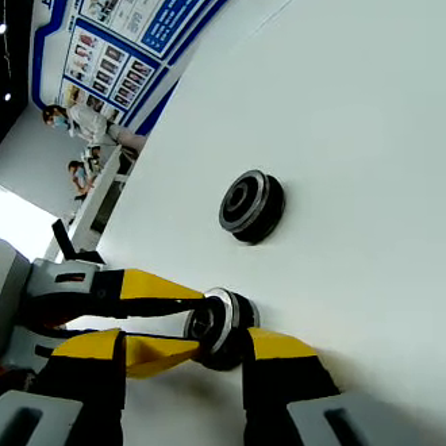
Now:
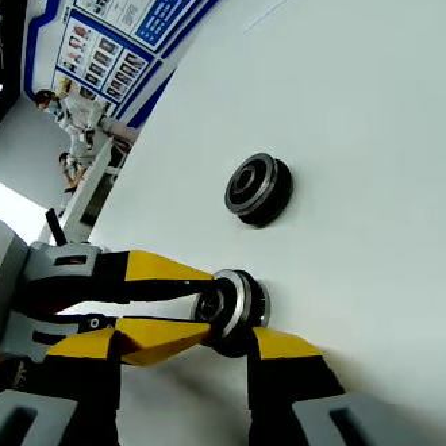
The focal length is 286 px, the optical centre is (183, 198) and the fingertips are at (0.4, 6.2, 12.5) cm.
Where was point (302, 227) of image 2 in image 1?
[294, 242]
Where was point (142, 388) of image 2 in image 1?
[140, 398]
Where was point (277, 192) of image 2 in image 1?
[269, 209]
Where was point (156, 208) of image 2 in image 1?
[156, 223]
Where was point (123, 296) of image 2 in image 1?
[120, 311]
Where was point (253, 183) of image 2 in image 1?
[245, 200]
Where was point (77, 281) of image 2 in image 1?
[77, 298]
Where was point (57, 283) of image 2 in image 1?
[58, 299]
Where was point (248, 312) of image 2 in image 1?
[237, 327]
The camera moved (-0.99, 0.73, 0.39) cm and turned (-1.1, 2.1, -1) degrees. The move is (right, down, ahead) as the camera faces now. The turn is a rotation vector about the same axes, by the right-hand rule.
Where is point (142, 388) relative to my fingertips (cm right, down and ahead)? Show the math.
Match in image 1: (140, 398)
Lens distortion: too large to triangulate
Depth by eye ≈ 17.3 cm
Right of the camera ≈ -3.0 cm
Down from the camera ≈ 13.8 cm
Offset = (right, down, depth) - fingertips = (-3.0, 13.8, 17.3) - (0.4, 6.2, 12.5) = (-3.4, 7.6, 4.8) cm
If I closed now, would that point be between the fingertips? no
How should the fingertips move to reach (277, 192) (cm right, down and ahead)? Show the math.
Match in image 1: (269, 209)
Lens distortion: small
Without the rotation = (269, 209) rotated by (1.1, -2.1, 1) degrees = (257, 205)
Disparity in x = 257 - 277 = -20 px
Pixels from centre = 257 - 183 = 74 px
Depth = (focal length * move right - pixels from centre * move ahead) / disparity = (286 * (-0.99) - 74 * 0.39) / (-20) = (-283.14 - 28.86) / (-20) = -312 / (-20) = 15.6 cm
Right of the camera ≈ 5.3 cm
Down from the camera ≈ -0.3 cm
Offset = (right, down, depth) - fingertips = (5.3, -0.3, 15.6) - (0.4, 6.2, 12.5) = (4.9, -6.5, 3.1) cm
If I closed now, would that point be between the fingertips? no
